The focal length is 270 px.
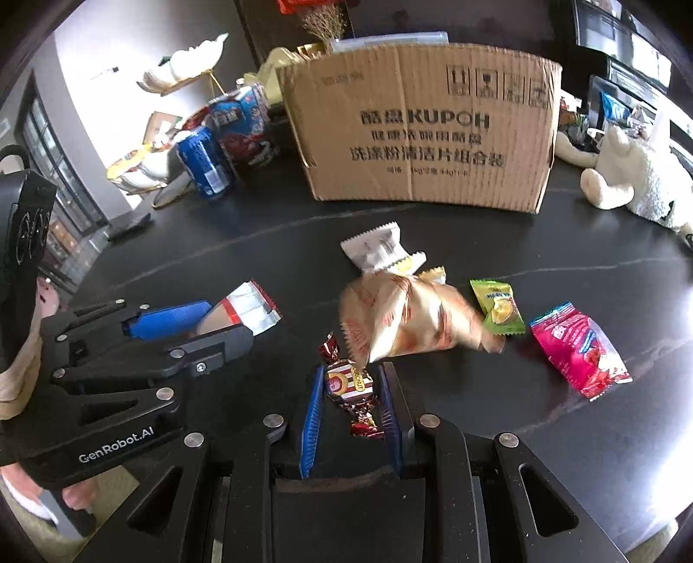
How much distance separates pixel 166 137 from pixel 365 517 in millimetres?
604

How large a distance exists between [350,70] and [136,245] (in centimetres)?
43.2

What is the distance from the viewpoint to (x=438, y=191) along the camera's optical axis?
22.2 centimetres

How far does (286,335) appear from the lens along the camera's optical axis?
0.188 metres

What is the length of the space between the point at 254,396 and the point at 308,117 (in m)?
0.224

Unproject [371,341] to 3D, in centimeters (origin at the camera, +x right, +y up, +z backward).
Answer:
(0.9, -1.8, -10.9)

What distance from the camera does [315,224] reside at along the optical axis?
0.255 metres

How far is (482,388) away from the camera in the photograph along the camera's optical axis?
0.139m

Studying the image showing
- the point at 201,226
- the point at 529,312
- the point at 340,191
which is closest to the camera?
the point at 529,312

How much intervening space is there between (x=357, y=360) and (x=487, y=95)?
0.662 feet

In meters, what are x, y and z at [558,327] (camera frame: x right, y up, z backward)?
(0.127, -0.018, -0.127)

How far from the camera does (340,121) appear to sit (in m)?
0.187

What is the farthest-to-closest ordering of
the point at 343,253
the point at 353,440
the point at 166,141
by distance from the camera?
1. the point at 166,141
2. the point at 343,253
3. the point at 353,440

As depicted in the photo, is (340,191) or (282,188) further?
(282,188)

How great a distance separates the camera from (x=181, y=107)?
1.668 meters

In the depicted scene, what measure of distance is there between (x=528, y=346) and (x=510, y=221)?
0.418 feet

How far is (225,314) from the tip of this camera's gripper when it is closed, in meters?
0.086

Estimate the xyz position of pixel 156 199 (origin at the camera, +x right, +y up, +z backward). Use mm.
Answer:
(-430, 218, -445)

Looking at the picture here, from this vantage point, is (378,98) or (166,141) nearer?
(378,98)

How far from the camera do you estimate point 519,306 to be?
0.163 metres

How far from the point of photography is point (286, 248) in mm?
243

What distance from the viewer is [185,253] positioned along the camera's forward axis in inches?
11.17

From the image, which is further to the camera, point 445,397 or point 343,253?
point 343,253

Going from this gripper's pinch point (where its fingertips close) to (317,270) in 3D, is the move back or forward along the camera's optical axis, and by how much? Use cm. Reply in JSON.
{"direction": "forward", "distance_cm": 9.0}

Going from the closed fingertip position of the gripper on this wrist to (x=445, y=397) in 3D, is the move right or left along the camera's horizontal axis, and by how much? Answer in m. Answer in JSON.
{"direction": "right", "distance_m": 0.054}

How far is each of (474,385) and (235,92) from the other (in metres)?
0.447

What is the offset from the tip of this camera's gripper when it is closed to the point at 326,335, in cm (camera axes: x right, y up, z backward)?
(-1.8, 1.1, -5.3)
